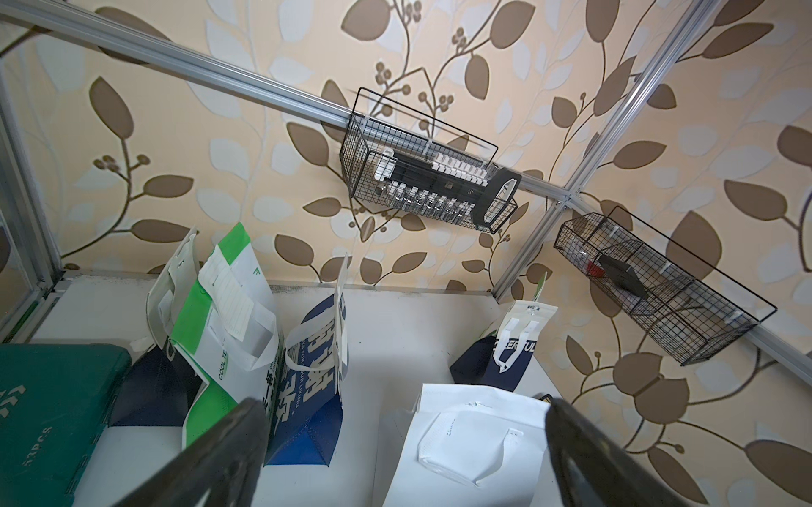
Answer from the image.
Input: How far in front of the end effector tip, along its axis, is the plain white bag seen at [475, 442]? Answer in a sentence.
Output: The approach-axis offset between the TCP and the plain white bag seen at [475, 442] is 18.7 cm.
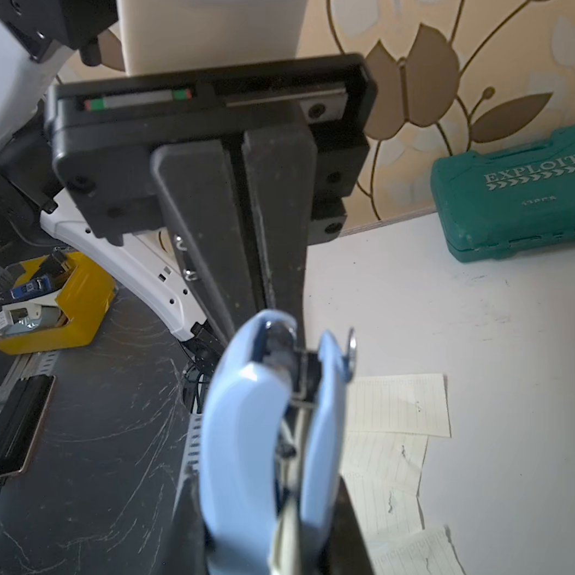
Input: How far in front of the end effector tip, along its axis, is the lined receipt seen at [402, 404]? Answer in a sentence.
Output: The approach-axis offset between the TCP and the lined receipt seen at [402, 404] is 27.4 cm.
